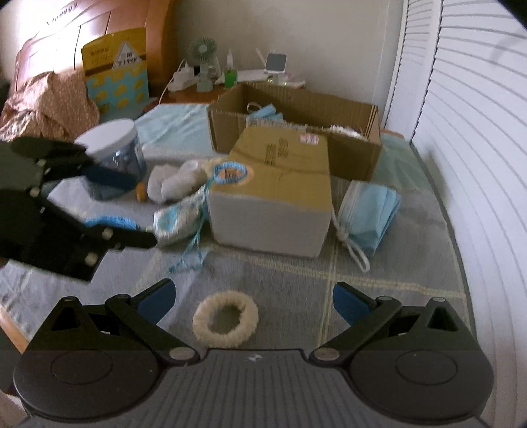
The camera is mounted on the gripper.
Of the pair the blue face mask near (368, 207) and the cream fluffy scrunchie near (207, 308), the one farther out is the blue face mask.
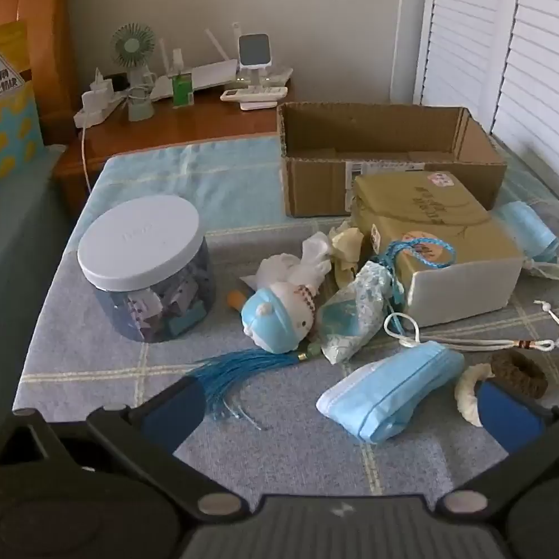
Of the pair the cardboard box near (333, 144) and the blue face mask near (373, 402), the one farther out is the cardboard box.
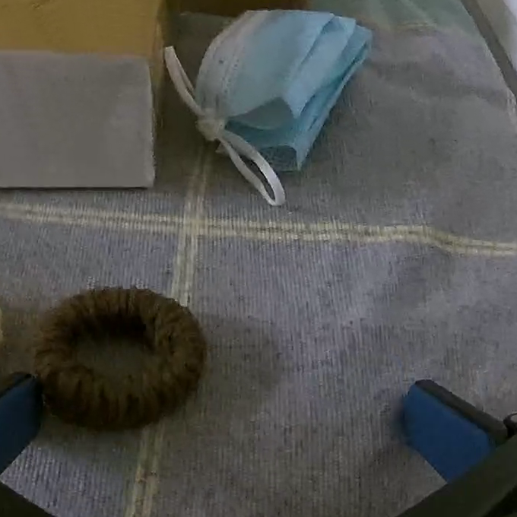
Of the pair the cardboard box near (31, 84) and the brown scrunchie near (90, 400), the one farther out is the cardboard box.
